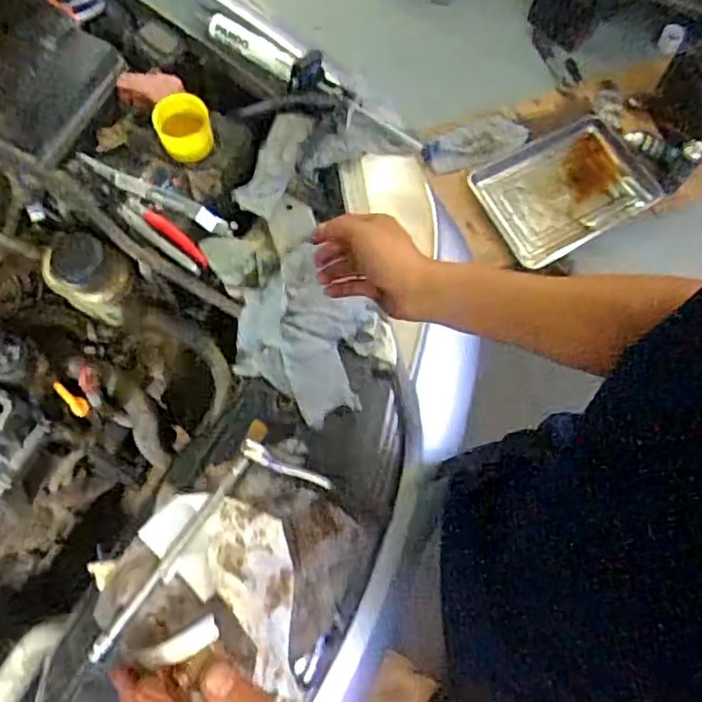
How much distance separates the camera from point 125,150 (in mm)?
895

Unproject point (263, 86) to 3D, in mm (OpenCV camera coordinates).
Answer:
(-123, -369, 928)

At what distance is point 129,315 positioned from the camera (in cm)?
87.5

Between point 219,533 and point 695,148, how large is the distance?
158.6cm

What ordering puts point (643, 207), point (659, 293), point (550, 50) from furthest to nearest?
point (550, 50) > point (643, 207) > point (659, 293)

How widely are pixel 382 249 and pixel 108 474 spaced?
28.12 inches

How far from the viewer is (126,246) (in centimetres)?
82.2

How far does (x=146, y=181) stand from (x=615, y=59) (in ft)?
5.086

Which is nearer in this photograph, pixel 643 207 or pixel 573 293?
pixel 573 293

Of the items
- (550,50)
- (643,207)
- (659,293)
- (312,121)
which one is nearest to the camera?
(659,293)

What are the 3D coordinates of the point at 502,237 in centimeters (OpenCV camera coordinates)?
(40.4, -30.2, 174.2)

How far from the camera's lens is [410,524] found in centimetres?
90.0

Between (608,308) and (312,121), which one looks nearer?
(608,308)

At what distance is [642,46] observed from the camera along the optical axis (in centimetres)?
185.4

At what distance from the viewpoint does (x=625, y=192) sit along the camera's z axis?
5.791 ft

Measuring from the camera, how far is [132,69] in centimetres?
90.0

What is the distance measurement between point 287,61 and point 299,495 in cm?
56.7

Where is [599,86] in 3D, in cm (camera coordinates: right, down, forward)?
(69.7, -73.8, 184.8)

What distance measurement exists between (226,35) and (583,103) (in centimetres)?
127.8

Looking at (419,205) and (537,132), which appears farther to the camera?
(537,132)

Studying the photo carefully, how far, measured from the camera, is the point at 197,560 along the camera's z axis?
0.707 metres

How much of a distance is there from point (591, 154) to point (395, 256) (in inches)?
55.19

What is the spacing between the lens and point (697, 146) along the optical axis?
5.497ft
